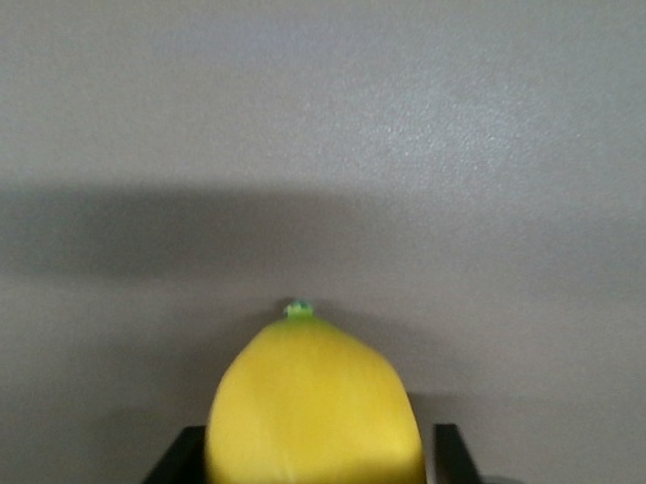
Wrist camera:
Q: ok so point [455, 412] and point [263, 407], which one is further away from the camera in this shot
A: Point [455, 412].
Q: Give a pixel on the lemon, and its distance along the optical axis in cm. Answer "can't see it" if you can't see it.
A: [317, 438], 11.5 centimetres
